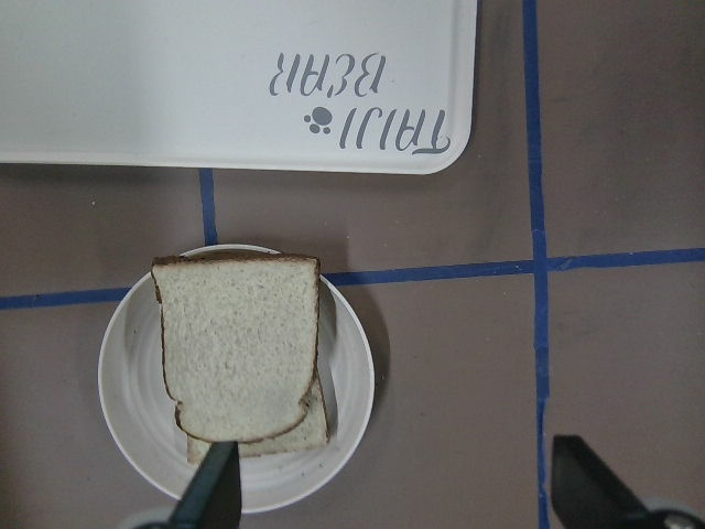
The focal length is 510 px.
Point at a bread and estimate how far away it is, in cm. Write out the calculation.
Position in the image: (238, 313)
Edge pixels: (164, 351), (316, 345)
Span in pixels = √((316 − 164)² + (351 − 345)²) = 152 px
Actual span ≈ 10.2 cm
Distance = focal length × actual span ÷ span in pixels = 510 × 10.2 ÷ 152 = 34.2 cm
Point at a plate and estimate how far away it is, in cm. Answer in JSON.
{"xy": [138, 407], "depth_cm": 38.6}
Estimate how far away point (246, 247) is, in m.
0.36
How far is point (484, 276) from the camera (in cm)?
38.3
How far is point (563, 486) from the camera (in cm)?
13.8
